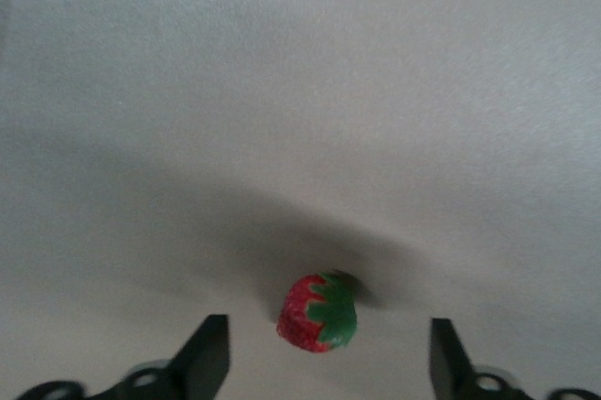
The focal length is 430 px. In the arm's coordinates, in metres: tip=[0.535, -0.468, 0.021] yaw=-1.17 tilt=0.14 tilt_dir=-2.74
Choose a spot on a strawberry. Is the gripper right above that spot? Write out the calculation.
Strawberry: pixel (319, 312)
Going straight down, the gripper lands at: (329, 348)
Gap right in the image ≈ -0.004 m
Gap up in the image ≈ 0.014 m
Image right, in the arm's axes = (cos(yaw), sin(yaw)) = (cos(-1.17), sin(-1.17)) = (0.390, -0.921)
Image up, in the arm's axes = (-sin(yaw), cos(yaw)) = (0.921, 0.390)
Move = gap right × image right + gap up × image up = -0.004 × (0.390, -0.921) + 0.014 × (0.921, 0.390) = (0.011, 0.009) m
New position = tip + move = (0.535, -0.468) + (0.011, 0.009) = (0.546, -0.459) m
Distance to move = √(0.011² + 0.009²) = 0.014 m
Lined up (within 0.02 m)? 0.014 < 0.02, so yes
